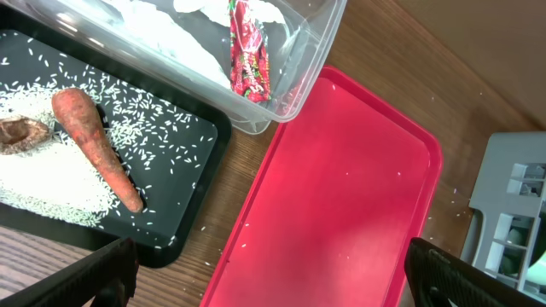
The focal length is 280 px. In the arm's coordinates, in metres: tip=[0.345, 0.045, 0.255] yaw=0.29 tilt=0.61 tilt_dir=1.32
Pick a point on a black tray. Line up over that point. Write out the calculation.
Black tray: pixel (175, 199)
Going straight down, the gripper lands at: (200, 193)
Gap right in the picture ~ -0.027 m
Gap up in the picture ~ -0.008 m
Picture right, in the arm's axes = (cos(yaw), sin(yaw)) = (cos(0.29), sin(0.29)) = (0.958, 0.286)
Picture up, in the arm's axes = (-sin(yaw), cos(yaw)) = (-0.286, 0.958)
Move = gap right * picture right + gap up * picture up = -0.027 * (0.958, 0.286) + (-0.008) * (-0.286, 0.958) = (-0.024, -0.015) m
New position = tip + move = (0.345, 0.045) + (-0.024, -0.015) = (0.321, 0.030) m
Length of the move = sqrt((-0.024)**2 + (-0.015)**2) = 0.028 m
Lined up before the move (within 0.02 m)? 0.028 >= 0.02, so no
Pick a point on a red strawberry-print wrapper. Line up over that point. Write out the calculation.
Red strawberry-print wrapper: pixel (249, 77)
Going straight down, the gripper lands at: (200, 193)
Gap right in the picture ~ 0.058 m
Gap up in the picture ~ 0.149 m
Picture right, in the arm's axes = (cos(yaw), sin(yaw)) = (cos(0.29), sin(0.29)) = (0.958, 0.286)
Picture up, in the arm's axes = (-sin(yaw), cos(yaw)) = (-0.286, 0.958)
Move = gap right * picture right + gap up * picture up = 0.058 * (0.958, 0.286) + 0.149 * (-0.286, 0.958) = (0.013, 0.159) m
New position = tip + move = (0.345, 0.045) + (0.013, 0.159) = (0.358, 0.204) m
Length of the move = sqrt(0.013**2 + 0.159**2) = 0.160 m
Lined up before the move (within 0.02 m)? 0.160 >= 0.02, so no
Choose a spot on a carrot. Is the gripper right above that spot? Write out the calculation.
Carrot: pixel (74, 109)
Going straight down, the gripper lands at: (200, 193)
Gap right in the picture ~ -0.126 m
Gap up in the picture ~ 0.087 m
Picture right, in the arm's axes = (cos(yaw), sin(yaw)) = (cos(0.29), sin(0.29)) = (0.958, 0.286)
Picture up, in the arm's axes = (-sin(yaw), cos(yaw)) = (-0.286, 0.958)
Move = gap right * picture right + gap up * picture up = -0.126 * (0.958, 0.286) + 0.087 * (-0.286, 0.958) = (-0.146, 0.047) m
New position = tip + move = (0.345, 0.045) + (-0.146, 0.047) = (0.199, 0.092) m
Length of the move = sqrt((-0.146)**2 + 0.047**2) = 0.153 m
Lined up (within 0.02 m)? 0.153 >= 0.02, so no
